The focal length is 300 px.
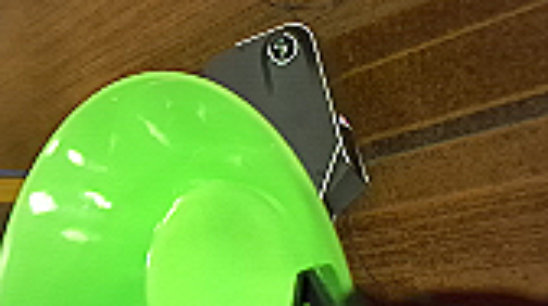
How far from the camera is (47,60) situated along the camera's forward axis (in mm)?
1242

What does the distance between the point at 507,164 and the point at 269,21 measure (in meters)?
0.693

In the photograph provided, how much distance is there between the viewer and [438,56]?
2.264 feet

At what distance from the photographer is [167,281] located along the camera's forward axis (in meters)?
0.185

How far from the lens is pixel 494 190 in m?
0.639

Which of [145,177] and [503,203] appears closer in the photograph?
[145,177]

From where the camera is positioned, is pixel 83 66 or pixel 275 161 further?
pixel 83 66

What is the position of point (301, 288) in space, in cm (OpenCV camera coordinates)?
(1.2, 5.5, 12.0)

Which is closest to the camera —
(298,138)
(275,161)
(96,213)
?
(275,161)

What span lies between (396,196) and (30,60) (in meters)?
1.561

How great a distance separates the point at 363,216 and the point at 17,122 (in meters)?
1.490

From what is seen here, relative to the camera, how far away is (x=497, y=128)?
2.113 feet

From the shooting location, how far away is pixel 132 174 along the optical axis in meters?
0.186

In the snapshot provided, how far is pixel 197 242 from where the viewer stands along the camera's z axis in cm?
18.6

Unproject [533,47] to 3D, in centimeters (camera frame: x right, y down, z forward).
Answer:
(55.1, -22.5, 62.3)

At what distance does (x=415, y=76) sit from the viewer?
70.5 cm

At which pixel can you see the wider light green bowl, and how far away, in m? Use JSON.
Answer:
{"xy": [164, 203], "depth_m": 0.195}

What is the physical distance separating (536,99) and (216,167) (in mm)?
748
